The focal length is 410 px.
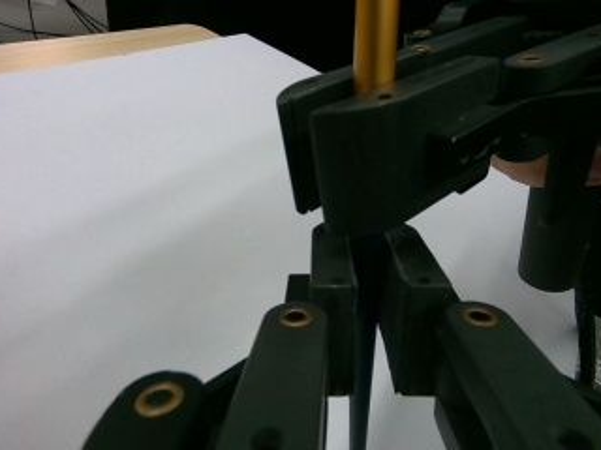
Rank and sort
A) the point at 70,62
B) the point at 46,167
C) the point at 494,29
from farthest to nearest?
1. the point at 70,62
2. the point at 46,167
3. the point at 494,29

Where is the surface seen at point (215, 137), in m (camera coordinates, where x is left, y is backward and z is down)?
(0.076, -0.371, -0.078)

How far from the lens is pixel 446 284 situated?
77 millimetres

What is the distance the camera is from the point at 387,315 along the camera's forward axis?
0.091 metres

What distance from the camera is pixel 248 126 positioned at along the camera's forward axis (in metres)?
0.401

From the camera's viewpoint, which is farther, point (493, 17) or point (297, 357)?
point (493, 17)

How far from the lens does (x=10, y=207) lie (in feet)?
0.848

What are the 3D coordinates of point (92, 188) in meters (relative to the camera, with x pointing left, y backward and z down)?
(0.141, -0.288, -0.025)

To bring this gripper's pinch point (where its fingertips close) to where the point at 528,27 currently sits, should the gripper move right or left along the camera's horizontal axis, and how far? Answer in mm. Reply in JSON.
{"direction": "right", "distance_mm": 56}

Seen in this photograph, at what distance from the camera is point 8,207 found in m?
0.258

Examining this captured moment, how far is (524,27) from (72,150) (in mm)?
304

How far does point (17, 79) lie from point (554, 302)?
1.589 ft

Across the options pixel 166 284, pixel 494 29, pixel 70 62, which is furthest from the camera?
pixel 70 62

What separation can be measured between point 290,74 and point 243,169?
233 millimetres

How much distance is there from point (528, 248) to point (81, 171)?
29.1 centimetres

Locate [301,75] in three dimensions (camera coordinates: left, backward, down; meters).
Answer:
(-0.002, -0.529, -0.193)

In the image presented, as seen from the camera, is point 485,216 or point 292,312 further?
point 485,216

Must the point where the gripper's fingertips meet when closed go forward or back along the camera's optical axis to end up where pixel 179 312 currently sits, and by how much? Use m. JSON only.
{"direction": "forward", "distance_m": 0.119}

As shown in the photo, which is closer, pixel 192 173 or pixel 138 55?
pixel 192 173

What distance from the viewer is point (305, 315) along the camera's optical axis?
2.84 inches

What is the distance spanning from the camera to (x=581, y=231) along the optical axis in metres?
0.175

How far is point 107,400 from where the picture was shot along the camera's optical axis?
18.9 cm

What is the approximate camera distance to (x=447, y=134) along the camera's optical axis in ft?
0.235

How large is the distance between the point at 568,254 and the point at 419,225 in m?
0.164

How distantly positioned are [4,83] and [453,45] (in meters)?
0.383

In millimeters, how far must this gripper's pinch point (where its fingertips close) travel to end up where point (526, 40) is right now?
86

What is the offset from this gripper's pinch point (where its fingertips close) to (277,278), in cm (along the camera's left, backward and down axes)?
(3.2, -15.4, 2.7)
